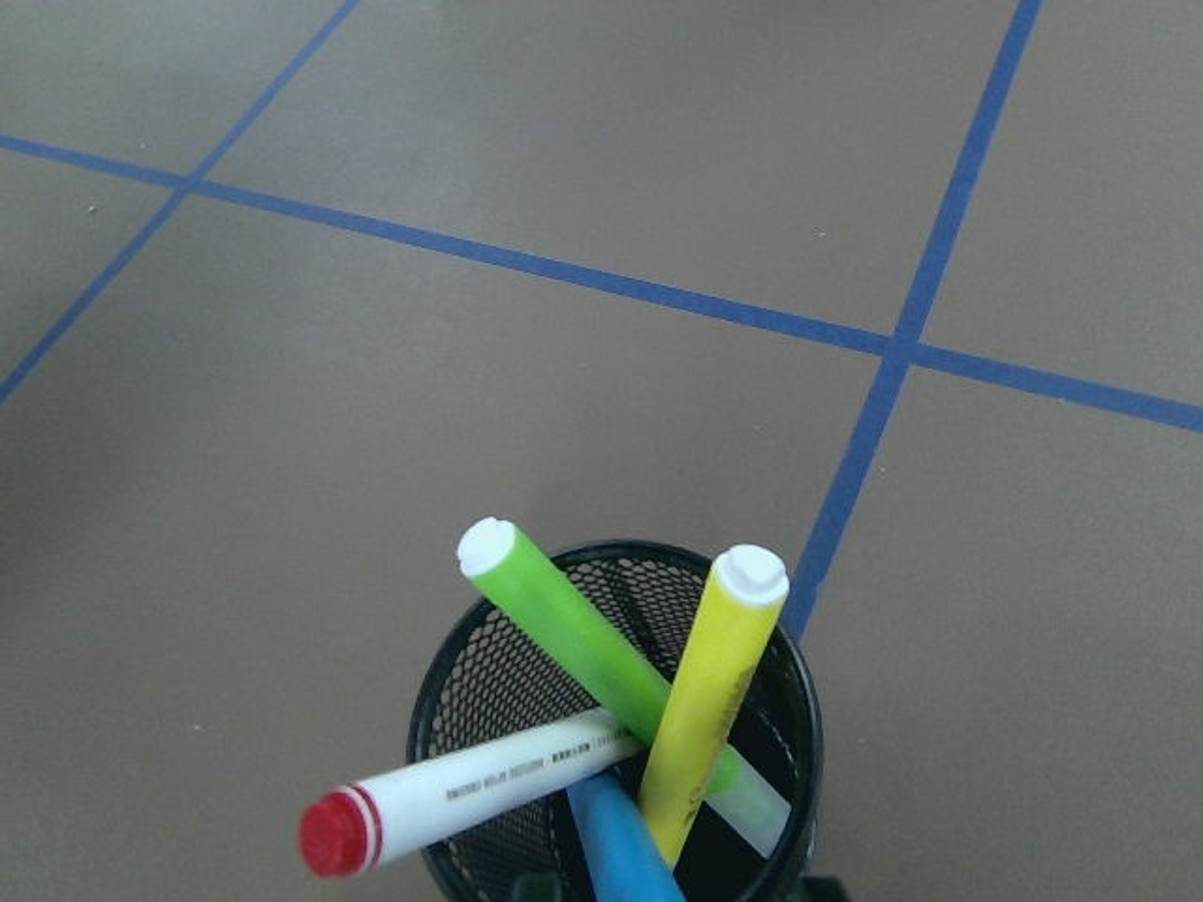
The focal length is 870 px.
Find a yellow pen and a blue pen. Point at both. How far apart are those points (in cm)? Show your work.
Yellow pen: pixel (705, 705), depth ≈ 17.2 cm
Blue pen: pixel (623, 850), depth ≈ 17.0 cm
Gap across the image ≈ 3.3 cm
Depth gap = 17.2 - 17.0 = 0.2 cm
Distance = √(gap across the image² + depth gap²) = √(3.3² + 0.2²) = 3.3 cm
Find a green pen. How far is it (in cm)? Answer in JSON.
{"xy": [583, 630], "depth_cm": 18.2}
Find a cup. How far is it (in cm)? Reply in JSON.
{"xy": [470, 698], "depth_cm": 22.5}
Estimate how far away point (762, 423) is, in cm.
32.6
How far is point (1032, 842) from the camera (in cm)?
23.9
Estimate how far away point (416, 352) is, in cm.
38.5
